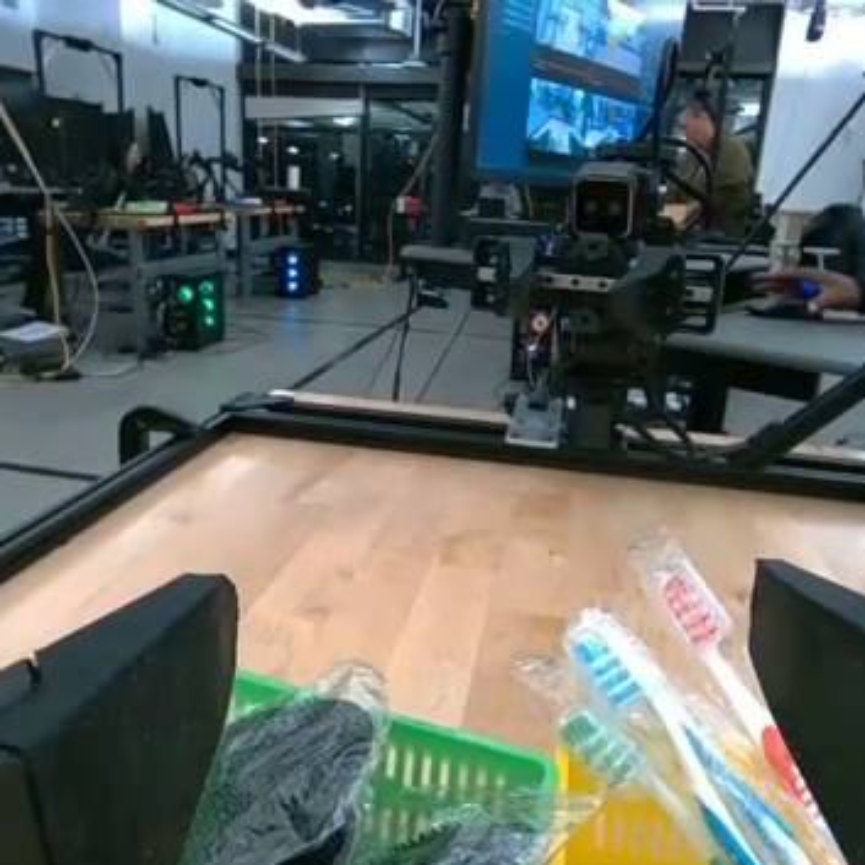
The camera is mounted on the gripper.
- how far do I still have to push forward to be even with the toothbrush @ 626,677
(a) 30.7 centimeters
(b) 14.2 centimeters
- b
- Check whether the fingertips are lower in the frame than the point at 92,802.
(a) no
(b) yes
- a
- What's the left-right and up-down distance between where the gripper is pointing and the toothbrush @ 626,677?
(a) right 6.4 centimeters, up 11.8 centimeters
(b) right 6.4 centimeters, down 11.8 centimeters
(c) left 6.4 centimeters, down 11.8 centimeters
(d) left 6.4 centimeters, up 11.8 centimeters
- b
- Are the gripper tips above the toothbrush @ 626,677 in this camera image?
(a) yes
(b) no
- a
